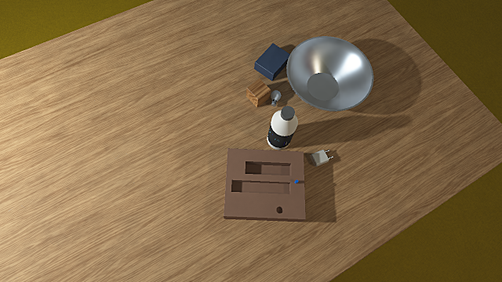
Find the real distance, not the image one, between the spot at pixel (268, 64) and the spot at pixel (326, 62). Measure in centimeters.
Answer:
16.9
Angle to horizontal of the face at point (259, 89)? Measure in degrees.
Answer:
0
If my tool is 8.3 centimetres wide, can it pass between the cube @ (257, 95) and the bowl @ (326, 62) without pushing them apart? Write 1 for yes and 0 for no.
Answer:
0
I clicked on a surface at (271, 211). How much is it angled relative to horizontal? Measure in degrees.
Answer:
0
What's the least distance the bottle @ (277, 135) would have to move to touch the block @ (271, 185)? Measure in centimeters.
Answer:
1.8
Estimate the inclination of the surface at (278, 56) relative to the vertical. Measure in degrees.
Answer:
90
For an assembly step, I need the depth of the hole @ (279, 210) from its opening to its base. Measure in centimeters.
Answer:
0.8
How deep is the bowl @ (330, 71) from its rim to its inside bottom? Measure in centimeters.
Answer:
7.3
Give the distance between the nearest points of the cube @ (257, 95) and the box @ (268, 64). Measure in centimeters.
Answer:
4.0
